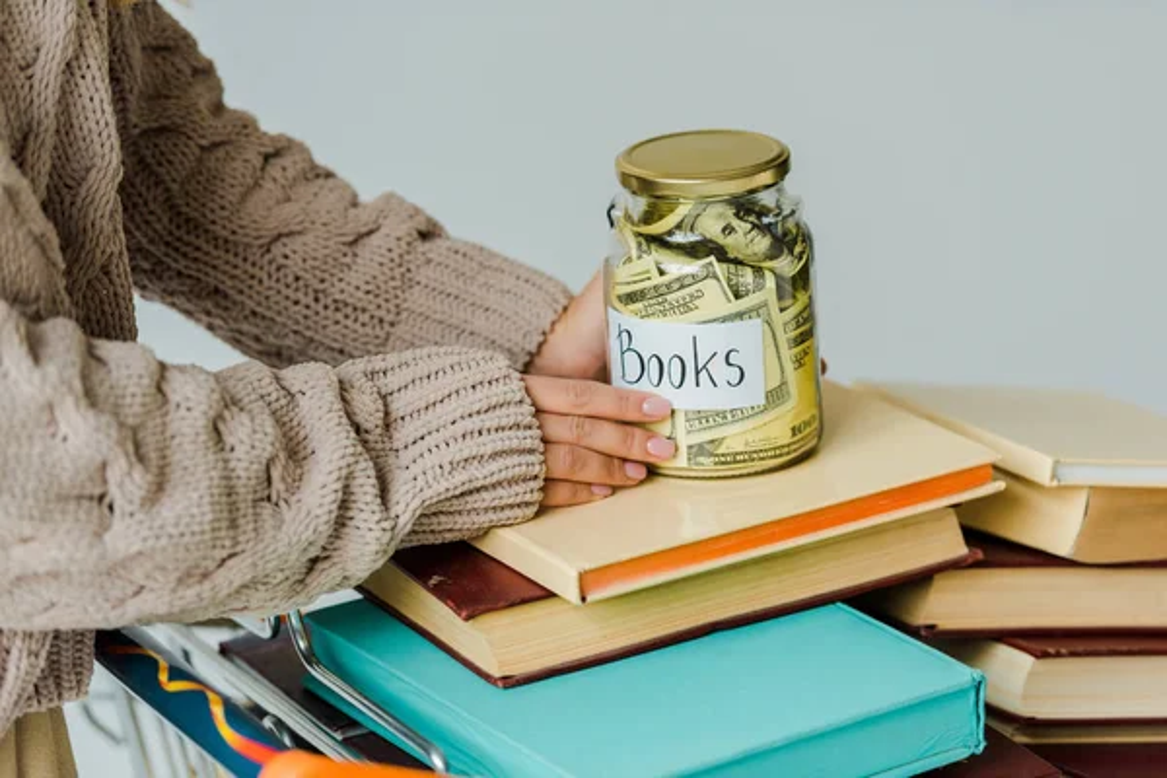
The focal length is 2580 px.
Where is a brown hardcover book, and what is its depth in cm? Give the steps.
Location: (652, 615)
Opposite edges: (372, 598), (973, 557)
Span in pixels = sqrt((973 - 372)^2 + (598 - 557)^2) = 602 px
Real span ≈ 23.7 cm
Distance from the camera = focal length * real span / span in pixels = 2580 * 23.7 / 602 = 101.6 cm
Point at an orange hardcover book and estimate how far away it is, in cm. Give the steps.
Location: (749, 506)
Opposite edges: (481, 549), (987, 448)
Span in pixels = sqrt((987 - 481)^2 + (549 - 448)^2) = 516 px
Real span ≈ 20.6 cm
Distance from the camera = focal length * real span / span in pixels = 2580 * 20.6 / 516 = 103.0 cm
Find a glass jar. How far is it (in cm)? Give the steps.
Location: (714, 298)
Opposite edges: (687, 135), (745, 473)
Span in pixels = sqrt((745 - 687)^2 + (473 - 135)^2) = 343 px
Real span ≈ 13.8 cm
Distance from the camera = focal length * real span / span in pixels = 2580 * 13.8 / 343 = 103.8 cm
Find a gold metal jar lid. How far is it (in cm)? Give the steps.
Location: (703, 164)
Opposite edges: (617, 170), (788, 158)
Span in pixels = sqrt((788 - 617)^2 + (170 - 158)^2) = 171 px
Real span ≈ 6.9 cm
Distance from the camera = focal length * real span / span in pixels = 2580 * 6.9 / 171 = 104.1 cm
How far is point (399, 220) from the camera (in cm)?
121.9
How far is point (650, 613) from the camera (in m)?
1.009
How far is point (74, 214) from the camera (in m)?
1.043
